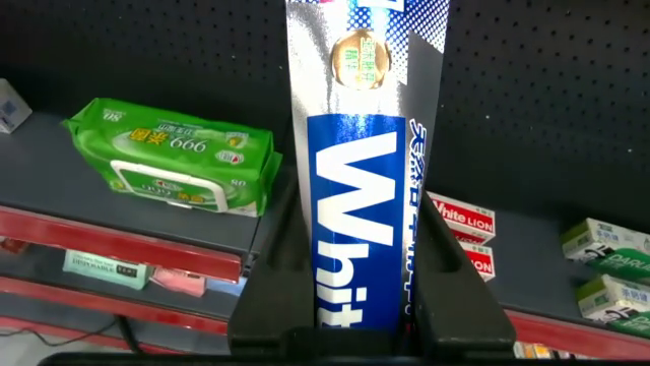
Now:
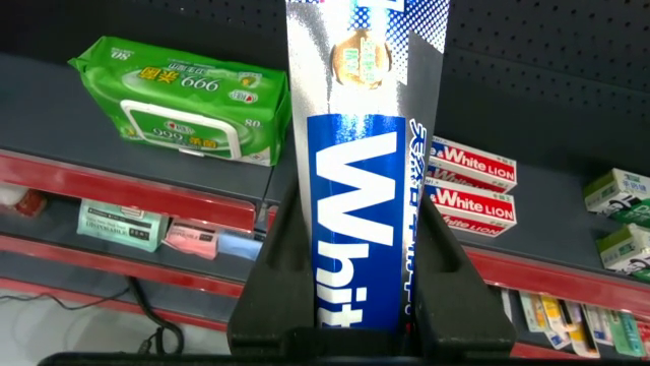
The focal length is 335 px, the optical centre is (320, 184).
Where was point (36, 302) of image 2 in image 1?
[16, 337]
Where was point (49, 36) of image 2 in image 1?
[44, 85]
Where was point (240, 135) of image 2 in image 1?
[226, 192]
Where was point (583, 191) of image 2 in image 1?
[560, 238]
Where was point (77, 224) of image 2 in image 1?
[63, 261]
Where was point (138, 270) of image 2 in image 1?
[124, 308]
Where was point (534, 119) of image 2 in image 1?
[514, 164]
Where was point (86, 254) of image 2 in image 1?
[72, 292]
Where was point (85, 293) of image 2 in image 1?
[69, 328]
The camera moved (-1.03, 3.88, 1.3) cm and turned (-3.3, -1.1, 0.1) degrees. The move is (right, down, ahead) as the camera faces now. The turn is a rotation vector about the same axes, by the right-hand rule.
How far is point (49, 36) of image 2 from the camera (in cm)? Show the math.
In image 1: (44, 85)
Lens distortion: small
Corrected for the turn = (44, 85) rotated by (3.3, 1.1, -0.1) degrees = (49, 66)
Parallax in y = 66 - 36 = 30 px
Pixels from centre = 66 - 184 = -118 px
Depth = (focal length * move down - pixels from centre * move ahead) / parallax = (335 * 3.88 - (-118) * 1.3) / 30 = (1299.8 - (-153.4)) / 30 = 1453.2 / 30 = 48.4 cm
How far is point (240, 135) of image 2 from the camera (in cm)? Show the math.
In image 1: (226, 192)
Lens distortion: small
Corrected for the turn = (226, 192) rotated by (3.3, 1.1, -0.1) degrees = (233, 173)
Parallax in y = 173 - 135 = 38 px
Pixels from centre = 173 - 184 = -11 px
Depth = (focal length * move down - pixels from centre * move ahead) / parallax = (335 * 3.88 - (-11) * 1.3) / 38 = (1299.8 - (-14.3)) / 38 = 1314.1 / 38 = 34.6 cm
